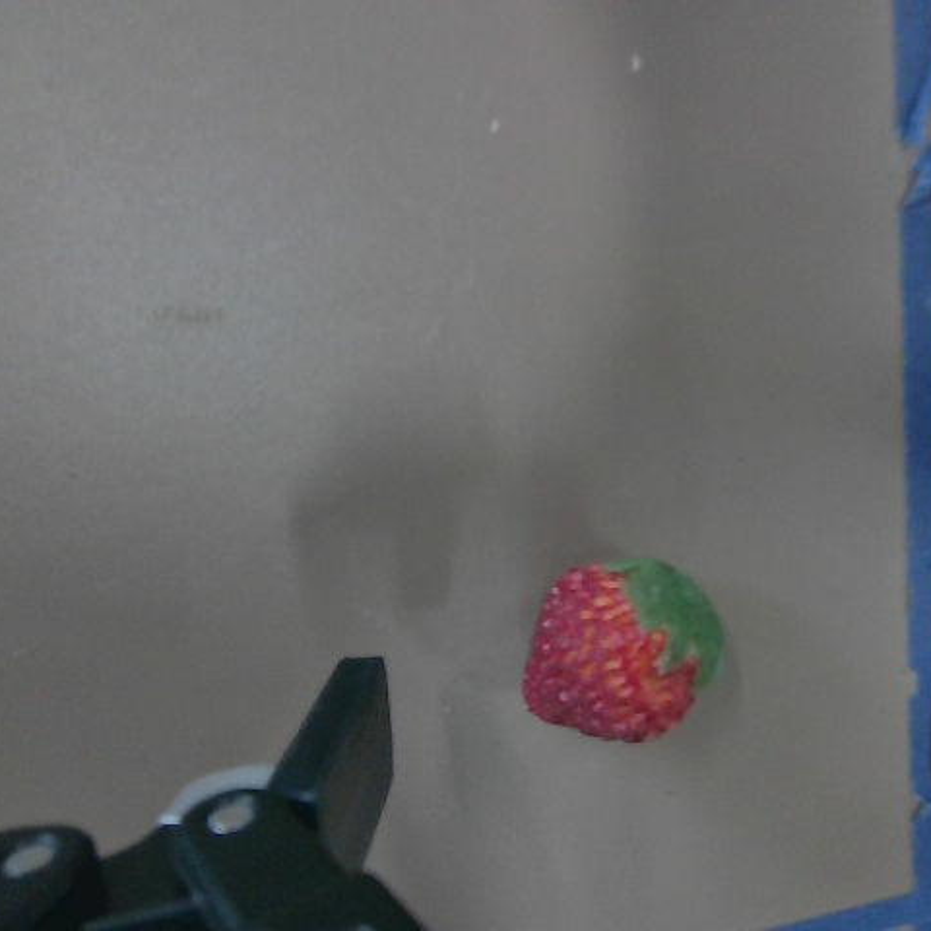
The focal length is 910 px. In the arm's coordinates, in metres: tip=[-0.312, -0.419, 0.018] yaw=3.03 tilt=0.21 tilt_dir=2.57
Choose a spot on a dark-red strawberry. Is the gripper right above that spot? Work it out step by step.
Dark-red strawberry: at (627, 644)
Going straight down, the gripper lands at: (658, 682)
Offset right in the picture ≈ -0.006 m
Offset up in the picture ≈ 0.009 m
Picture right, in the arm's axes = (cos(yaw), sin(yaw)) = (cos(3.03), sin(3.03)) = (-0.994, 0.111)
Picture up, in the arm's axes = (-sin(yaw), cos(yaw)) = (-0.111, -0.994)
Move = offset right * picture right + offset up * picture up = -0.006 * (-0.994, 0.111) + 0.009 * (-0.111, -0.994) = (0.005, -0.010) m
New position = tip + move = (-0.312, -0.419) + (0.005, -0.010) = (-0.307, -0.429) m
Distance to move = sqrt(0.005^2 + (-0.010)^2) = 0.011 m
Lined up (within 0.02 m)? 0.011 < 0.02, so yes
